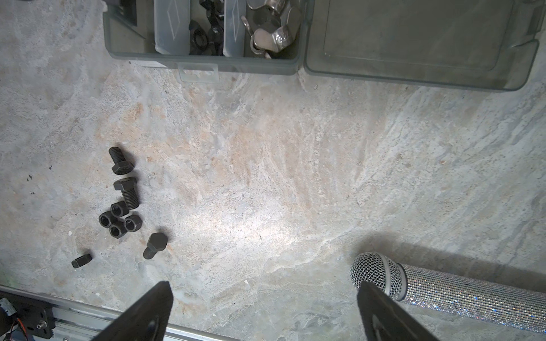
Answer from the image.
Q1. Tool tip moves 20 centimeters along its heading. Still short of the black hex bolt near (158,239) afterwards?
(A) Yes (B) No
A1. B

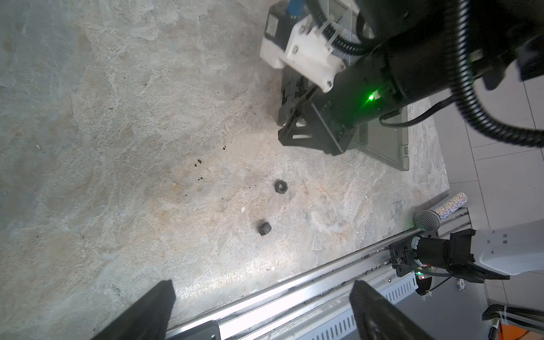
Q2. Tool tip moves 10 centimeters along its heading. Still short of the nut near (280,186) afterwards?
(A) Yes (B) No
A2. A

